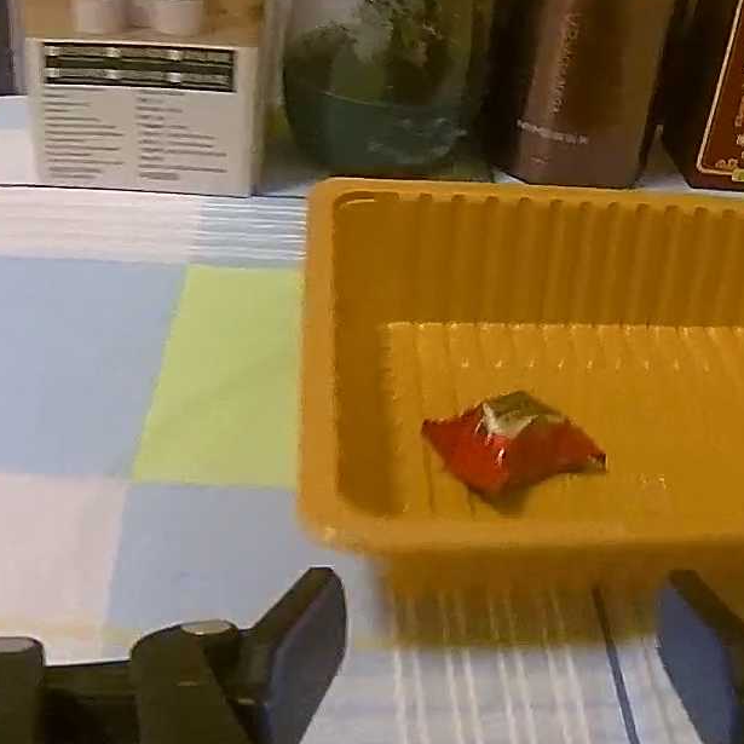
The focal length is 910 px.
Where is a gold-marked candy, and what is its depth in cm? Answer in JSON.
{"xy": [514, 442], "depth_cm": 33.6}
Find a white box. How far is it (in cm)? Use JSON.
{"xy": [150, 12], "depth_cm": 41.3}
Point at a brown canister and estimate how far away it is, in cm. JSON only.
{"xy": [597, 18], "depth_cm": 48.9}
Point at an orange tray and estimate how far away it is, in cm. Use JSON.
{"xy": [656, 522], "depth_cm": 27.3}
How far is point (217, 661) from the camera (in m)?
0.097
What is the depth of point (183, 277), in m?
0.426
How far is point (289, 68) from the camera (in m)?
0.493
